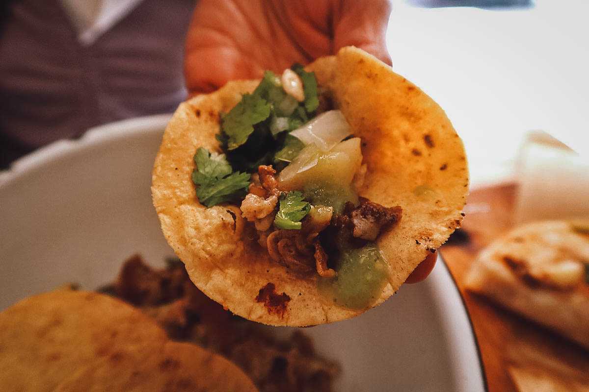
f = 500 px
What's the camera depth reading for the cilantro leaf near (217, 179)?
a) 7.3 inches
b) 11.1 inches
a) 7.3 inches
For this image, determine the depth of the toasted tortilla near (389, 181).
a) 4.7 inches
b) 3.0 inches
c) 7.6 inches
c) 7.6 inches
Need depth of the cooked meat near (367, 218) from the camera.
a) 4.7 inches
b) 6.8 inches
c) 14.5 inches
d) 9.9 inches
b) 6.8 inches
Tell me if the chopped onion near (324, 130) is beyond 10 inches from the camera.
a) No
b) Yes
a) No
